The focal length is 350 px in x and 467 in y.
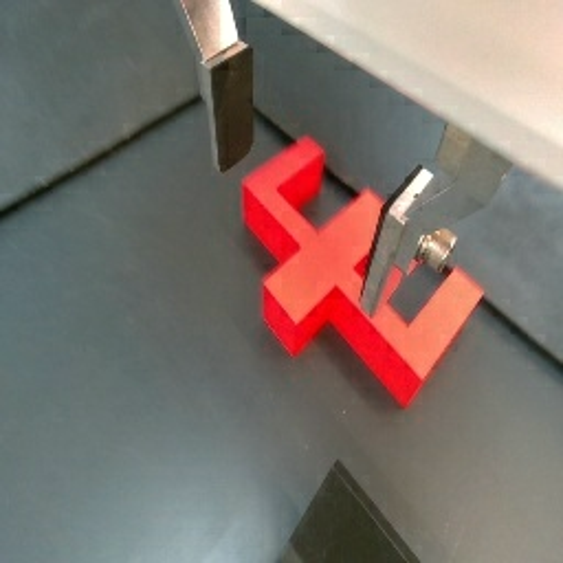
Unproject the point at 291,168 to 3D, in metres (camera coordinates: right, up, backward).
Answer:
(0.012, 0.065, -0.259)

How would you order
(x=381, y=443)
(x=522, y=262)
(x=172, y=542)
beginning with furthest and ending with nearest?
(x=522, y=262) > (x=381, y=443) > (x=172, y=542)

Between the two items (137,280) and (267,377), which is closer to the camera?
(267,377)

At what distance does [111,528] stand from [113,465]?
0.024 m

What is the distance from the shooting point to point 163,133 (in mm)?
325

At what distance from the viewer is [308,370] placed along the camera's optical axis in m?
0.216

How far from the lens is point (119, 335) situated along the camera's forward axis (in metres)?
0.223

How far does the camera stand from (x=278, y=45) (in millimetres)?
325

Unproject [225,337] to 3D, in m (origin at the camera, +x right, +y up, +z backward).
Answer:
(-0.032, -0.026, -0.225)

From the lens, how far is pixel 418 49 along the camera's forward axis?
64 mm

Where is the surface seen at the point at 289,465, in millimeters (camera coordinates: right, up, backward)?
(8, -75, -189)

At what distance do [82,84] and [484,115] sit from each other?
32.0cm

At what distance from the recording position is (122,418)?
198mm

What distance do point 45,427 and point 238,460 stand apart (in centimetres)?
11.2

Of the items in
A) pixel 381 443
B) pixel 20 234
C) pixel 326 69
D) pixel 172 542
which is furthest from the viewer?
pixel 326 69

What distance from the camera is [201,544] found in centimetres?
17.0

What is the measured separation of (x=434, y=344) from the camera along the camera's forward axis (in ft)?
0.629

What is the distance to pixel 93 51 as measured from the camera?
29.1 cm

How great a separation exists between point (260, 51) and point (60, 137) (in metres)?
0.189

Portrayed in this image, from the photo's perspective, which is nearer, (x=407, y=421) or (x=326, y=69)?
(x=407, y=421)

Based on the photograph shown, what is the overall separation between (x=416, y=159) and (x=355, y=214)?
0.222 feet

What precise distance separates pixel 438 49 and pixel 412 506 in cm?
17.4

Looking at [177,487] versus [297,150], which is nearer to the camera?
[177,487]
